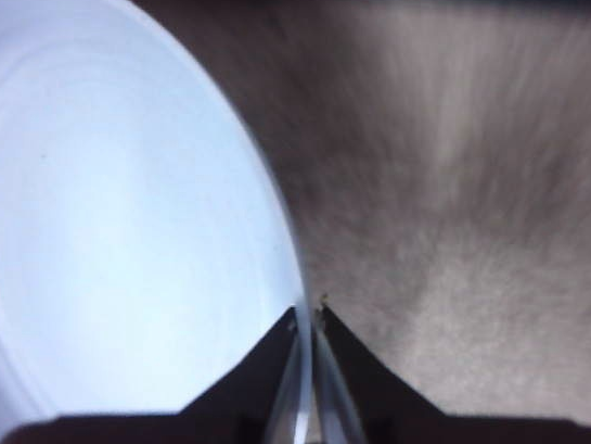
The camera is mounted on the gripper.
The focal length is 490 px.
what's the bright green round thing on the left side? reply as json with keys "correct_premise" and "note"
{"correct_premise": false, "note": "the round thing on the left isn't bright green, it's a pale bluish white and looks like a plate"}
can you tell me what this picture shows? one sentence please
a close-up from a gripper camera of a pale, round plate-like object on the left, with the dark gripper fingers at its rim and a blurry brownish surface behind it.
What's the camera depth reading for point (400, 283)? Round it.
Approximately 16 cm
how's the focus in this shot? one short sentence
it's pretty blurry, especially the background.
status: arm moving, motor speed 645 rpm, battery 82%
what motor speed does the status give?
645 rpm
